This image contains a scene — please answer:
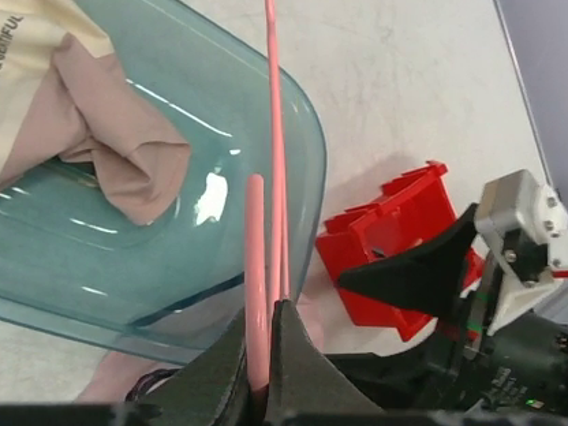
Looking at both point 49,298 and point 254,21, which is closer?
point 49,298

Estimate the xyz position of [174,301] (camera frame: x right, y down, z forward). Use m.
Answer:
(-0.092, 0.074, 0.446)

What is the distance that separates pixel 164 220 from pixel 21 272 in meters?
0.12

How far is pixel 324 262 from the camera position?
1.745ft

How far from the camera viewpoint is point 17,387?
0.38 metres

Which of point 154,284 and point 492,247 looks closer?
point 492,247

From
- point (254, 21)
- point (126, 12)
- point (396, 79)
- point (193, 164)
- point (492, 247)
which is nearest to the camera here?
point (492, 247)

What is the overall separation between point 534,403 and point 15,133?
0.35 m

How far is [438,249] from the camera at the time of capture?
350mm

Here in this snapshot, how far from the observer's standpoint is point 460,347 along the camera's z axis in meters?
0.26

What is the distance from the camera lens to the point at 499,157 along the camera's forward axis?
71.1 cm

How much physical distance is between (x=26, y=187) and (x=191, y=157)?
136 mm

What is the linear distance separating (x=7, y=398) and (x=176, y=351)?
13.3cm

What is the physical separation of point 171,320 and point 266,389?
1.211 feet

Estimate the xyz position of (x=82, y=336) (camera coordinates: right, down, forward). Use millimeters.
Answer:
(-120, 74, 318)

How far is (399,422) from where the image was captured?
0.03 m

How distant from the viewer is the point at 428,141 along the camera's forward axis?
2.099 feet

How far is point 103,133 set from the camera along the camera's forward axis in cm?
38.2

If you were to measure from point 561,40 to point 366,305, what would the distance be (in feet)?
1.70

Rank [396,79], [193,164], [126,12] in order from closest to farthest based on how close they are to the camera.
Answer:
[126,12]
[193,164]
[396,79]

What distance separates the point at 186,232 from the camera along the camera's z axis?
1.512ft

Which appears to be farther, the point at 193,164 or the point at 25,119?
the point at 193,164

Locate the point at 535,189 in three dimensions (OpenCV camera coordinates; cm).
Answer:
(12.2, -1.1, 25.8)
